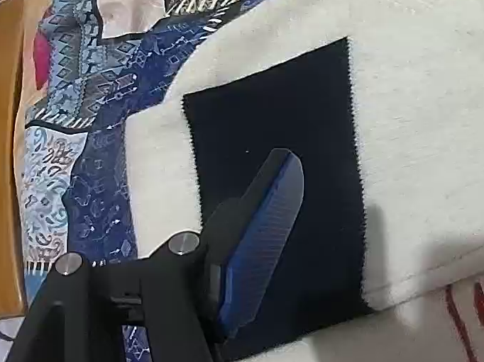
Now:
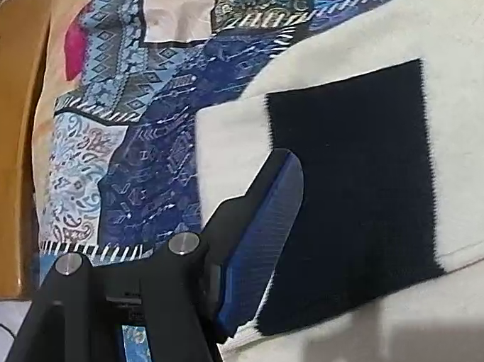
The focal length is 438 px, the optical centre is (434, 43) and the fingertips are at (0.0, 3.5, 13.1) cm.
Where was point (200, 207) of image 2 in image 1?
[133, 226]
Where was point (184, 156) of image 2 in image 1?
[124, 166]
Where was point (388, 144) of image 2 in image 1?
[312, 148]
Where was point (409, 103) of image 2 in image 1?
[334, 94]
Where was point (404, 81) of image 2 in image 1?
[328, 67]
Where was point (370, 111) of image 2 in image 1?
[291, 108]
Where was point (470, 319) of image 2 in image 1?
out of view
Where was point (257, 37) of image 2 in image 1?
[190, 24]
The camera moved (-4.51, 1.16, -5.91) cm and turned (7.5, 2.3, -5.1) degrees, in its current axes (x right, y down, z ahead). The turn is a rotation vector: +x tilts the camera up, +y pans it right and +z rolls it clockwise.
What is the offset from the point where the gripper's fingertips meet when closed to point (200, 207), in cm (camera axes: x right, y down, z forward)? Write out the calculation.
In image 1: (133, 226)
Lens distortion: too large to triangulate
Depth ≈ 23.1 cm
Right of the camera ≈ -14.6 cm
Down from the camera ≈ 10.3 cm
From the fingertips = (right, down, depth) − fingertips = (-14.6, 10.3, 23.1) − (0.0, 3.5, 13.1) = (-14.6, 6.8, 10.0) cm
Between the fingers? no
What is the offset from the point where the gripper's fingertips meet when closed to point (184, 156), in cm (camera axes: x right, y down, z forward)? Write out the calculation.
In image 1: (124, 166)
Lens distortion: too large to triangulate
Depth ≈ 27.3 cm
Right of the camera ≈ -18.2 cm
Down from the camera ≈ 8.2 cm
From the fingertips = (right, down, depth) − fingertips = (-18.2, 8.2, 27.3) − (0.0, 3.5, 13.1) = (-18.2, 4.7, 14.2) cm
Between the fingers? no
